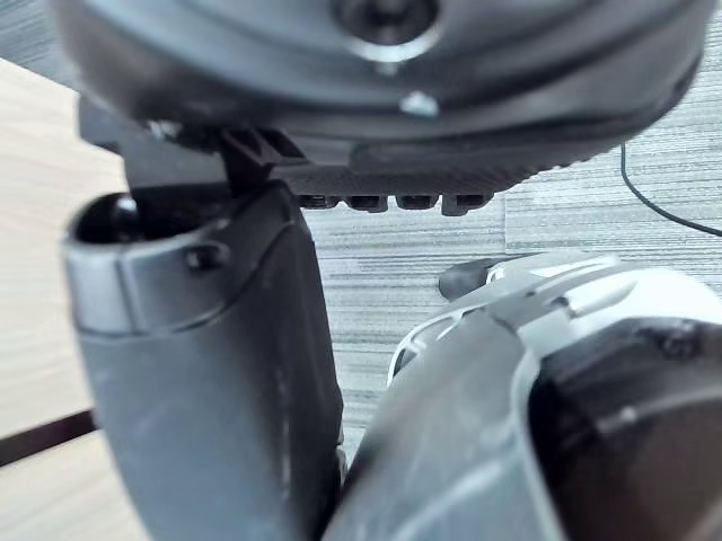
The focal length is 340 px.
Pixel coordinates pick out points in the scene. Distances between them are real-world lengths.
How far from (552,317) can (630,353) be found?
15 millimetres

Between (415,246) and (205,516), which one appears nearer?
(205,516)

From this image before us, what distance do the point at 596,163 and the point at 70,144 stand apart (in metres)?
0.789

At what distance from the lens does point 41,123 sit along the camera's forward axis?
42.6cm

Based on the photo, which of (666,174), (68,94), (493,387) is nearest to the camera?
(493,387)

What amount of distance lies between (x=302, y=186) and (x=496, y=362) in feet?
0.190

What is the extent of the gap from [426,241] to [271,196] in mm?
603

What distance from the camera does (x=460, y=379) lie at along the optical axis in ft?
0.236

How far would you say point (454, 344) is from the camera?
0.273 ft

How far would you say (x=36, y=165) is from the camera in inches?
16.74

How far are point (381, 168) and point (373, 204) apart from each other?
0.153ft

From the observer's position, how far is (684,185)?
1.720 ft

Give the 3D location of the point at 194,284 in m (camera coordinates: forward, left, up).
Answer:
(0.046, 0.023, -0.001)

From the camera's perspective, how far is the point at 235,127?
5.3 cm

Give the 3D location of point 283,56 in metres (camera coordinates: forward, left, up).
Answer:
(0.045, 0.011, 0.029)

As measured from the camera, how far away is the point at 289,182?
7.4 centimetres

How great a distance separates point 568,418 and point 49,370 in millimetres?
609

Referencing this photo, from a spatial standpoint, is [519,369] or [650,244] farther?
[650,244]

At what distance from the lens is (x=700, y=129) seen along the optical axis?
0.519 metres

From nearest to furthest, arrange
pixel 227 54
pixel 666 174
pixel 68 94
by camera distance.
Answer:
pixel 227 54
pixel 68 94
pixel 666 174

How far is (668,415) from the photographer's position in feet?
0.177

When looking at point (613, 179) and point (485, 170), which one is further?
point (613, 179)

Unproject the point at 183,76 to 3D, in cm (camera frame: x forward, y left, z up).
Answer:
(4.6, 2.5, 2.7)
